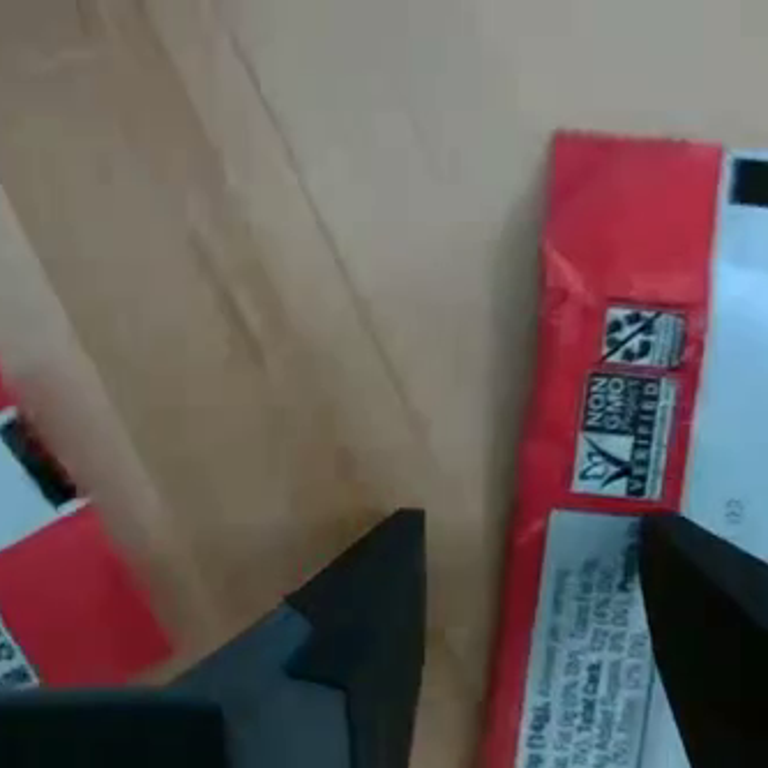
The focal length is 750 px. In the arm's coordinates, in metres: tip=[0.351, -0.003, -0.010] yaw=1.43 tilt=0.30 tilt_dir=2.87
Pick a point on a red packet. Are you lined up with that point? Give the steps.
Red packet: pixel (704, 238)
Where the gripper would land: (550, 541)
Error right in the image: about 0.023 m
Error up in the image: about 0.045 m
Image right, in the arm's axes = (cos(yaw), sin(yaw)) = (cos(1.43), sin(1.43)) = (0.140, 0.990)
Image up, in the arm's axes = (-sin(yaw), cos(yaw)) = (-0.990, 0.140)
Move = error right * image right + error up * image up = 0.023 * (0.140, 0.990) + 0.045 * (-0.990, 0.140) = (-0.041, 0.029) m
Goal = tip + move = (0.351, -0.003) + (-0.041, 0.029) = (0.310, 0.026) m
Distance to move = sqrt((-0.041)^2 + 0.029^2) = 0.050 m
Lined up (within 0.02 m)? 0.050 >= 0.02, so no
